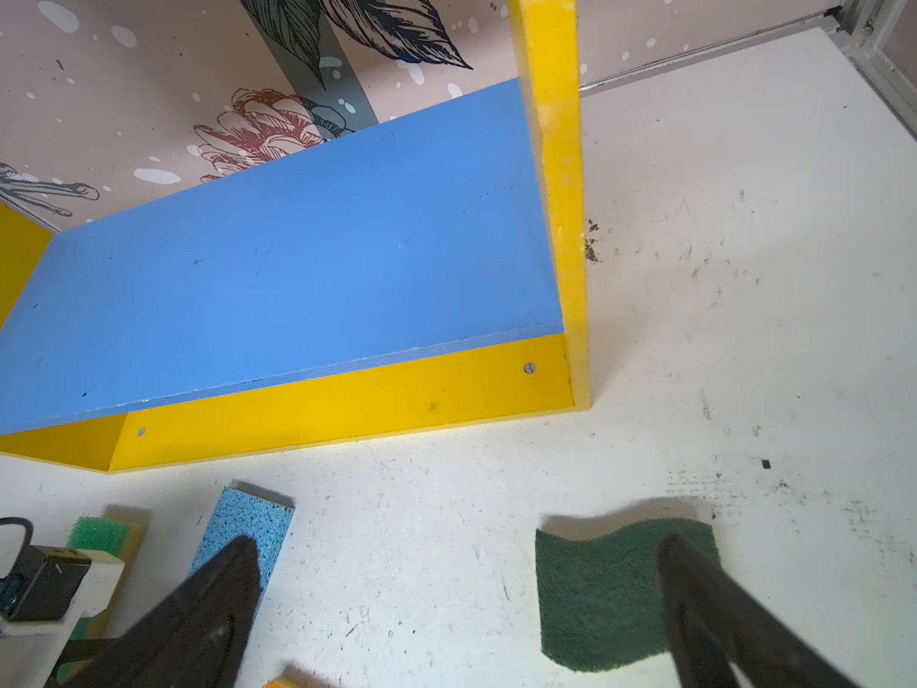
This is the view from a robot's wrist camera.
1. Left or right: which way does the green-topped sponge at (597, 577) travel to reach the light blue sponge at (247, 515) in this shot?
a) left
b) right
a
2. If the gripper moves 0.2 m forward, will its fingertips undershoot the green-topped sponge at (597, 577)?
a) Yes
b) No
b
